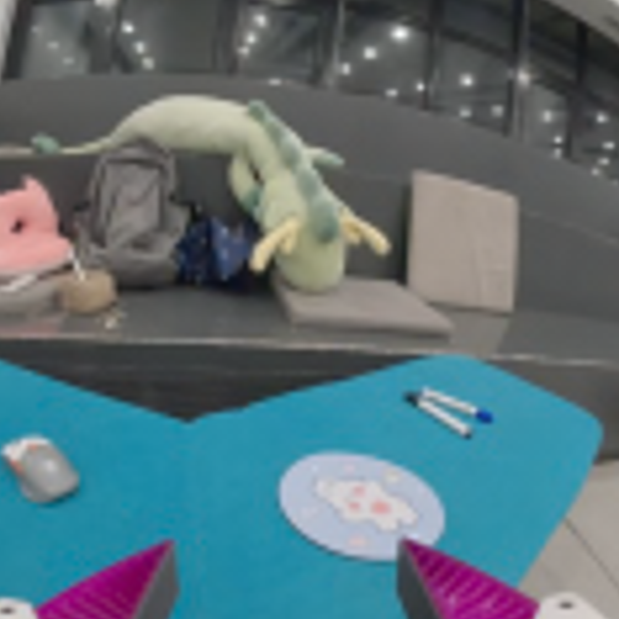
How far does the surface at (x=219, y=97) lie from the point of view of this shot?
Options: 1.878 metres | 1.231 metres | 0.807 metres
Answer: 1.878 metres
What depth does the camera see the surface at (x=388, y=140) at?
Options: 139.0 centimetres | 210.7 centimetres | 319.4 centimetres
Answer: 210.7 centimetres
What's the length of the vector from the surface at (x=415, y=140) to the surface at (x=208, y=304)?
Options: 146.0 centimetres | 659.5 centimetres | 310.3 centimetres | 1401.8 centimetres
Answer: 146.0 centimetres
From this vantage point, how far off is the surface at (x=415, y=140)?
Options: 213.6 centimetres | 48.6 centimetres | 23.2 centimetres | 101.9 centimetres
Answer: 213.6 centimetres
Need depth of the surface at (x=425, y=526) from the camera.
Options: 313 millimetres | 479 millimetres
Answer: 479 millimetres
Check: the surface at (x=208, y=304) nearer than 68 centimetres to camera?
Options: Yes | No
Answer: No
